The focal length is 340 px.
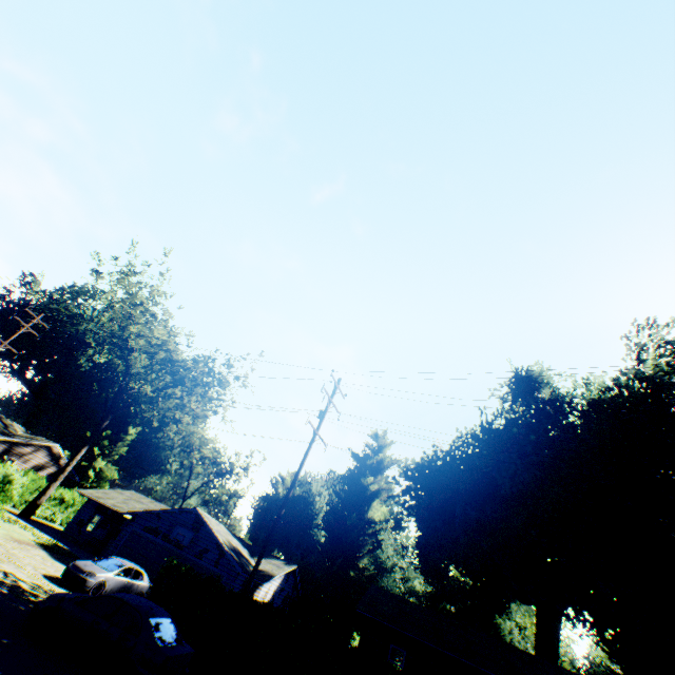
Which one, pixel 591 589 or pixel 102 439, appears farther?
pixel 102 439

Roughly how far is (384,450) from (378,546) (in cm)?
1147

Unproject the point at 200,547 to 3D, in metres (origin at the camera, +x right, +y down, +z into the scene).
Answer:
(-9.69, 14.93, 23.95)

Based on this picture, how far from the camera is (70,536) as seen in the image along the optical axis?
3098 centimetres

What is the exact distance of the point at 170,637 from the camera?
964cm

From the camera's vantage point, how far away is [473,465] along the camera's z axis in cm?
3225

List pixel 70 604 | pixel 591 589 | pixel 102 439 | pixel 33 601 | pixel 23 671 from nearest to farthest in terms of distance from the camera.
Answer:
pixel 23 671
pixel 70 604
pixel 33 601
pixel 591 589
pixel 102 439

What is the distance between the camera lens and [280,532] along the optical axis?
54.0 metres

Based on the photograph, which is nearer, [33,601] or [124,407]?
[33,601]

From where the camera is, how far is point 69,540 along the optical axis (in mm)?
29969

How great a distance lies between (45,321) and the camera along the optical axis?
200ft

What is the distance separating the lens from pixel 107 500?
32.2 metres

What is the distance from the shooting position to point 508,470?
23.5m

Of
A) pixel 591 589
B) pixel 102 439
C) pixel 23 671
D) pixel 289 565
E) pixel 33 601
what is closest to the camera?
pixel 23 671

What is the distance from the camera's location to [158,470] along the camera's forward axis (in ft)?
233

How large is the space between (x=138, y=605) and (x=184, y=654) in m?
1.88

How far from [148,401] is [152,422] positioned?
2421 mm

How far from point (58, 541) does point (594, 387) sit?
47.1 m

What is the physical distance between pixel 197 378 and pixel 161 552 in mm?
26068

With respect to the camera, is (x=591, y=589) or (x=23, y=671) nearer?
(x=23, y=671)

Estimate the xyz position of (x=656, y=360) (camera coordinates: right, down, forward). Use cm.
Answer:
(2514, 179, 2659)

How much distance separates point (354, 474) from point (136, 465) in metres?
51.4

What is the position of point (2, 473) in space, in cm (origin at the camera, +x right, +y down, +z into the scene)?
(-1905, 771, 1920)
